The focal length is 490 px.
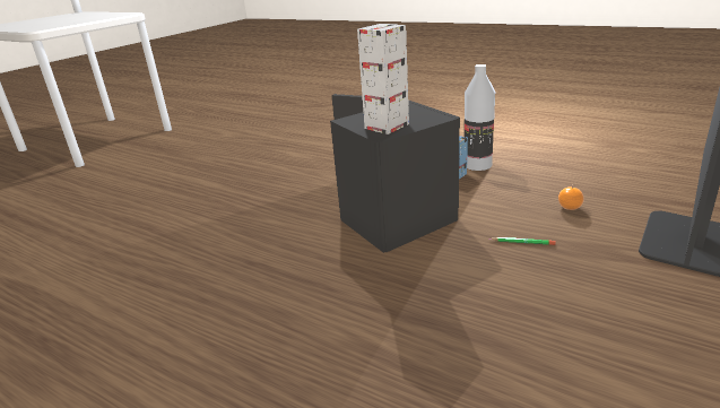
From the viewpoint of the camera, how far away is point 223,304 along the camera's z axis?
1.03m

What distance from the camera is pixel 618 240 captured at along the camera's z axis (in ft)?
3.66

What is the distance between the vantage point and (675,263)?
40.01 inches

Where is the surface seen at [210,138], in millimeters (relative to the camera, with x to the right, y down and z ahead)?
(-577, -256, 1921)

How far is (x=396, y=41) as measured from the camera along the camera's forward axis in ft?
3.25

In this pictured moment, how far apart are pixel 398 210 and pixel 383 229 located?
55 mm

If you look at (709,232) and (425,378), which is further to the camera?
(709,232)

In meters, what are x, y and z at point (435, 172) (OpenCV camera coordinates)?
(0.176, -0.074, 1.139)

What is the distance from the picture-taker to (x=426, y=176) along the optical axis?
112.8 centimetres

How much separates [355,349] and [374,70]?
0.55 m

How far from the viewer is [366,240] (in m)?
1.20

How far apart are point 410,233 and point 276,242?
0.33 meters

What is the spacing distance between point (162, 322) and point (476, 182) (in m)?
0.89

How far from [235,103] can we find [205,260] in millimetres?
1318

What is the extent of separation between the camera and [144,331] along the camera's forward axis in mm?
979

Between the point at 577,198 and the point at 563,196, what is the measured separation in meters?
0.03

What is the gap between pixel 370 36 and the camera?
979 millimetres

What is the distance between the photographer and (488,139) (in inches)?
57.09

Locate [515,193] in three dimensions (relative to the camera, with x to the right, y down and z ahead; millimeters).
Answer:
(430, -29, 1346)
